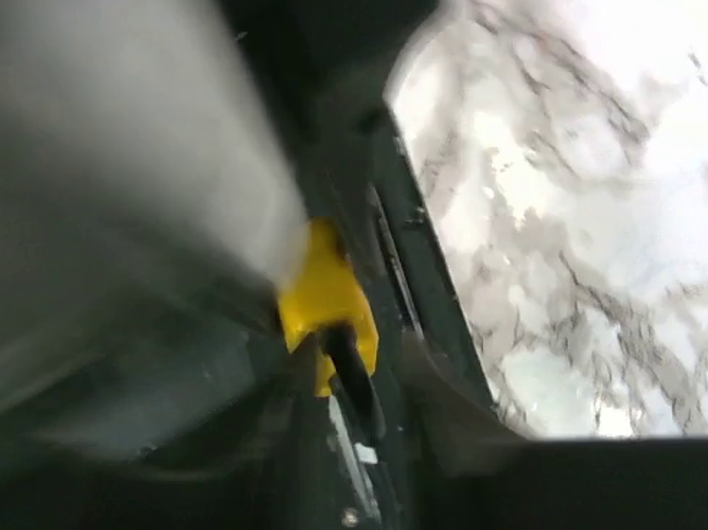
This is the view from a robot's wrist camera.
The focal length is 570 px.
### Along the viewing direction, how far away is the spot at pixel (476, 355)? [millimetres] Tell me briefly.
The depth is 303 millimeters.

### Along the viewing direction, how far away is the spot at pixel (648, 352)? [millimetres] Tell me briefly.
The depth is 251 millimeters.

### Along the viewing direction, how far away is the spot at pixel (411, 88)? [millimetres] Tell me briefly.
The depth is 325 millimeters.

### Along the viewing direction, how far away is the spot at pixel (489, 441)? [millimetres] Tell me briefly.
The depth is 75 millimeters.

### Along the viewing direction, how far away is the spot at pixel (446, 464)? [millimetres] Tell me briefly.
The depth is 82 millimeters.

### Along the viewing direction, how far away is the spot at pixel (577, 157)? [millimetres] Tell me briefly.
The depth is 270 millimeters.

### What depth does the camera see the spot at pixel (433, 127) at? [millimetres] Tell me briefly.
317 millimeters, roughly.

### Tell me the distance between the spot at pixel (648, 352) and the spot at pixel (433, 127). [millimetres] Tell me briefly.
Best guess: 162 millimeters.

